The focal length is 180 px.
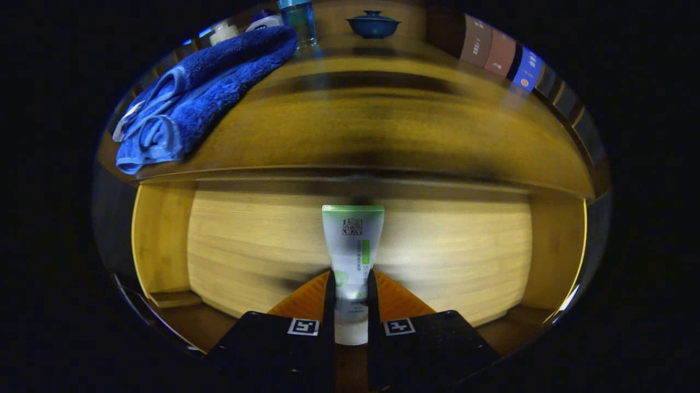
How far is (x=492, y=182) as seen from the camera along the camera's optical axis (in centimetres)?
5.6

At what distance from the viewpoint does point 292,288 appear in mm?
158

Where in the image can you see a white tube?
(353,256)

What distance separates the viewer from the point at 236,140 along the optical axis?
64 mm

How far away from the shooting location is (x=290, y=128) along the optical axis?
0.064 metres

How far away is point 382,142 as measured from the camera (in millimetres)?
60

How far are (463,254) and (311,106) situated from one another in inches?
7.67

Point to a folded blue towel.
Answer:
(202, 98)

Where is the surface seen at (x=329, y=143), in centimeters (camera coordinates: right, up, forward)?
(-0.9, 2.5, 6.1)

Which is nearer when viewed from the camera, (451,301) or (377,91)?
(377,91)

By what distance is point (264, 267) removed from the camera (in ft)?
0.538

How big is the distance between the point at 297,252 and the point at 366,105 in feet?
0.517

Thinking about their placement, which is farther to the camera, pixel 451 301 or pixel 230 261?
pixel 230 261

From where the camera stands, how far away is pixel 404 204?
17.3 cm

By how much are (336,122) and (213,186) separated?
23.5cm

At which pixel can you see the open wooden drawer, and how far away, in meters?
[246,245], 0.171 meters

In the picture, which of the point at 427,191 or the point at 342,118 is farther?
the point at 427,191

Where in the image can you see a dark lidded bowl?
(373,24)

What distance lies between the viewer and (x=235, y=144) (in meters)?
0.064

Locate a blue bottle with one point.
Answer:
[299,22]

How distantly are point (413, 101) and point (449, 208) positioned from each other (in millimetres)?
138

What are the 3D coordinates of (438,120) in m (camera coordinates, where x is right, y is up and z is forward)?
(0.036, 0.041, 0.063)
